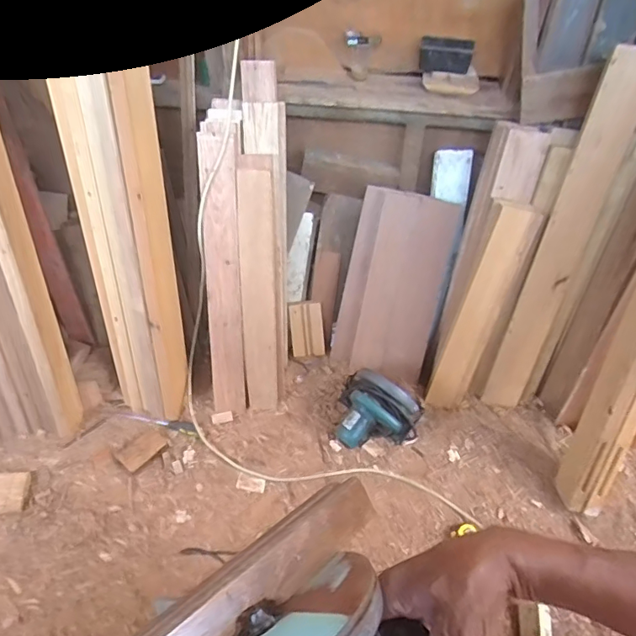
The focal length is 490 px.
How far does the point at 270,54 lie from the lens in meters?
1.30

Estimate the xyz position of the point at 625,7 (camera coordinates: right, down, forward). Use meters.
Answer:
(0.640, -0.647, 1.028)

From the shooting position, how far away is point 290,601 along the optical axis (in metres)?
0.33

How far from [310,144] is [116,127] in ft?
1.95

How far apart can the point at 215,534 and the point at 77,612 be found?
34.5cm

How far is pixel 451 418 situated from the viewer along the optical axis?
1.47 metres

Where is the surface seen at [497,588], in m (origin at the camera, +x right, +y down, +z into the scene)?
(0.129, 0.194, 0.355)

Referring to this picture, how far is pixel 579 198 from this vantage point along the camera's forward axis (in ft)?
3.83

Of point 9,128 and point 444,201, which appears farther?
point 444,201

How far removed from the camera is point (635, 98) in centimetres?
101.1

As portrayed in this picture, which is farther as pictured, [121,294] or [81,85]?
[121,294]

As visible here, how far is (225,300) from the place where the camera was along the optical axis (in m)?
1.34

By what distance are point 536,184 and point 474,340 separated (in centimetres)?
45.4

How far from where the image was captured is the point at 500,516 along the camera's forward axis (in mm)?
1292

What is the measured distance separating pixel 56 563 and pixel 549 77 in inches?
64.16

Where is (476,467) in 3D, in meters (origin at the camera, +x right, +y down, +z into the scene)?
(0.444, 0.418, 1.385)

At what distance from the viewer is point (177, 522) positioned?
129.8 centimetres

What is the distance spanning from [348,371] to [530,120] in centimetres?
86.1

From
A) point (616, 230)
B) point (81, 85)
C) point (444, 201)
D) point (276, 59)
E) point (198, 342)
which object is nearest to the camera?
point (81, 85)

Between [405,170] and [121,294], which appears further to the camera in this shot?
[405,170]

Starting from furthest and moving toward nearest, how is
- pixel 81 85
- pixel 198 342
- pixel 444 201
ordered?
pixel 198 342 → pixel 444 201 → pixel 81 85

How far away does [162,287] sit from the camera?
129.0 cm

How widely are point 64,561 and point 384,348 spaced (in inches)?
40.51
